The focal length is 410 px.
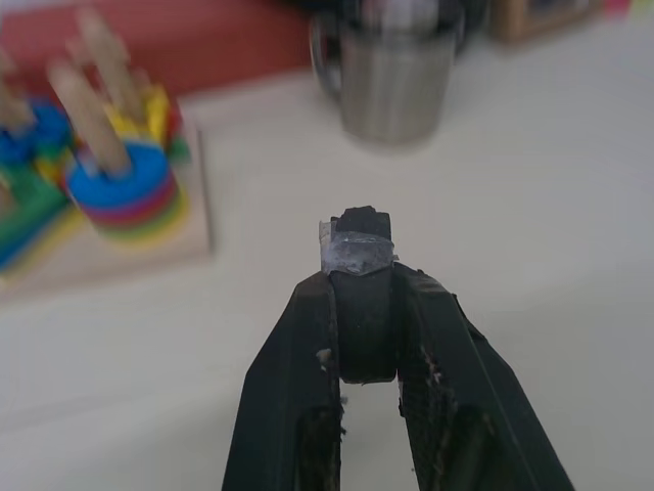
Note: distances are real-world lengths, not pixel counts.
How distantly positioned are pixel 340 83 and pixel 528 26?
22.2 centimetres

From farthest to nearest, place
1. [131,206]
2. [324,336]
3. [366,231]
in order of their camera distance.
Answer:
[131,206] → [366,231] → [324,336]

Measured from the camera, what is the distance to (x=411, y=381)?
0.07 meters

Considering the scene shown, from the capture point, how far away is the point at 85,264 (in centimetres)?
21.5

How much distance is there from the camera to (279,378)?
6.4 centimetres

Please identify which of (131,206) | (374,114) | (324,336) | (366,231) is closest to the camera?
(324,336)

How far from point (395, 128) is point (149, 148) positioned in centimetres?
15.9

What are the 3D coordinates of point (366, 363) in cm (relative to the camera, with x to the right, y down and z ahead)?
(0.8, 2.5, 8.5)

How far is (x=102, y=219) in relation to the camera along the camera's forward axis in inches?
8.07

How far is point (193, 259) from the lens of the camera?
0.732 feet

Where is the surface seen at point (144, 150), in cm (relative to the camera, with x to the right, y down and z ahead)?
(-9.9, -5.2, 21.7)

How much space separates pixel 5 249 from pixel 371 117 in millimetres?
226

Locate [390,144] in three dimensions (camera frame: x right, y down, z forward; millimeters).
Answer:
(45, -73, 287)

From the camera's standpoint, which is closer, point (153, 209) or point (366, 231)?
point (366, 231)

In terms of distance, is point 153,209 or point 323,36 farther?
point 323,36

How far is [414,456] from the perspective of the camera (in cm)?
7.7

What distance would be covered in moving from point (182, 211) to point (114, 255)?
4.3 centimetres

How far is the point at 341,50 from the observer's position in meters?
0.26

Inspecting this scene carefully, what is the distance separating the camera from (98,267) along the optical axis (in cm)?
21.4

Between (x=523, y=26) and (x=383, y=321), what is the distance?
39.7cm

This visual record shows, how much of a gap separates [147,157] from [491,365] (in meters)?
0.20

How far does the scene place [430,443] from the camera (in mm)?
68

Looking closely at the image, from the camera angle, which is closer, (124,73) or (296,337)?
(296,337)
